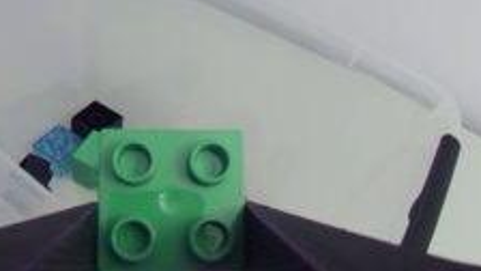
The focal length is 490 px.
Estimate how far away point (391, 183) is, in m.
0.26
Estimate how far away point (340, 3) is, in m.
0.51
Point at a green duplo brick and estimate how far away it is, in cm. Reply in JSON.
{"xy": [170, 201], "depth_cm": 10.0}
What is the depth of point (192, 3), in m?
0.32
